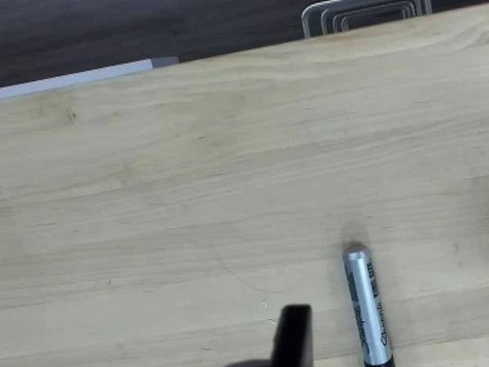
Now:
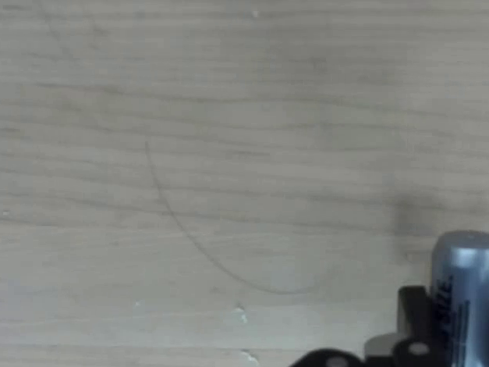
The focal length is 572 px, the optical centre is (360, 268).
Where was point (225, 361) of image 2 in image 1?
[262, 326]
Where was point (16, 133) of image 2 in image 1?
[161, 249]
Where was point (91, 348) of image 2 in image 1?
[206, 329]
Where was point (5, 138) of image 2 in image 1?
[157, 252]
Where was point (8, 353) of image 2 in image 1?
[173, 337]
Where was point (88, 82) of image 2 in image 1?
[184, 225]
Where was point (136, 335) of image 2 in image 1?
[223, 321]
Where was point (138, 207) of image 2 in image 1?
[213, 268]
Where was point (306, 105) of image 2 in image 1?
[269, 216]
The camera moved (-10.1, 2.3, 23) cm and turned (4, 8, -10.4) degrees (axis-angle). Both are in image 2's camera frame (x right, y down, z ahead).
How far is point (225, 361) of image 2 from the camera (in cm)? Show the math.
Same point in image 1: (262, 326)
Lens distortion: small
Without the rotation = (262, 326) rotated by (-4, -8, 10.4) degrees = (163, 342)
Parallax in x = 163 - 225 = -62 px
Pixels from centre = 163 - 360 = -197 px
Depth = (focal length * move right - pixels from centre * move ahead) / parallax = (572 * (-10.1) - (-197) * 23) / (-62) = (-5777.2 - (-4531)) / (-62) = -1246.2 / (-62) = 20.1 cm
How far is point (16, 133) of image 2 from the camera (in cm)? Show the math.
Same point in image 1: (161, 249)
Lens distortion: small
Without the rotation = (161, 249) rotated by (-4, -8, 10.4) degrees = (71, 244)
Parallax in y = 244 - 133 = 111 px
Pixels from centre = 244 - 268 = -24 px
Depth = (focal length * move down - pixels from centre * move ahead) / parallax = (572 * 2.3 - (-24) * 23) / 111 = (1315.6 - (-552)) / 111 = 1867.6 / 111 = 16.8 cm
